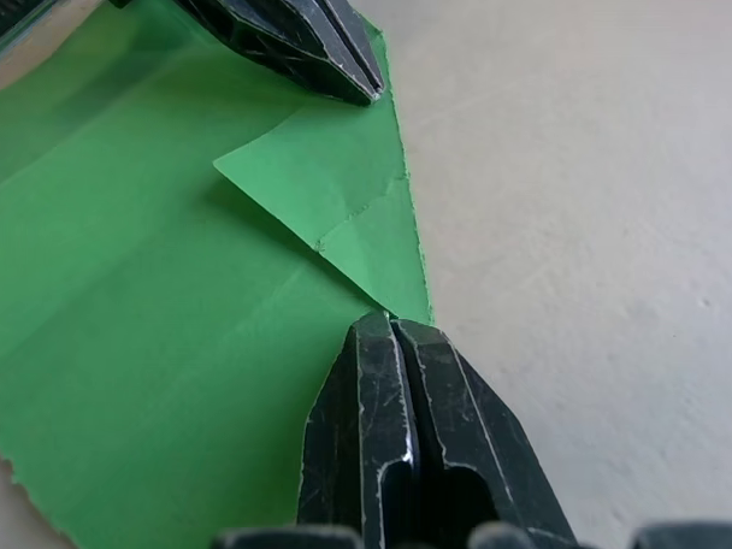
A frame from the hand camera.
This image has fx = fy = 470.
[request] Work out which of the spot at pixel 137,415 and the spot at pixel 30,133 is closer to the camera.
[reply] the spot at pixel 137,415
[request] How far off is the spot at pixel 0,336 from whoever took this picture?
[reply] around 10.7 centimeters
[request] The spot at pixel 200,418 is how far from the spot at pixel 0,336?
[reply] around 5.4 centimeters
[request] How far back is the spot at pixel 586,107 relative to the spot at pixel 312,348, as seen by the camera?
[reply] around 2.1 centimeters
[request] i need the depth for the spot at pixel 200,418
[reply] around 9.7 centimeters
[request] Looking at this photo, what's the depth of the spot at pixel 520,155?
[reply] around 11.9 centimeters
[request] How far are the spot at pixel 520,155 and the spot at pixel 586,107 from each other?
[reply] around 2.4 centimeters
